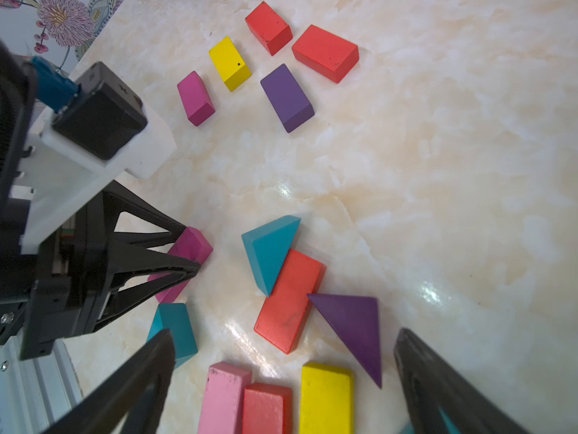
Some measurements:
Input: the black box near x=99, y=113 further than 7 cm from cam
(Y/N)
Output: Y
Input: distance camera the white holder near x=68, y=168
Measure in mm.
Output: 112 mm
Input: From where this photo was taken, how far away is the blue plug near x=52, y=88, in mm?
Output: 89 mm
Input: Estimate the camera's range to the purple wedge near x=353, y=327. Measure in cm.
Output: 14 cm
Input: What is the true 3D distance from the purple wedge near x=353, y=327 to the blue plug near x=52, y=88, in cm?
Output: 17 cm
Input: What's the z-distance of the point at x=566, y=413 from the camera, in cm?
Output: 12 cm
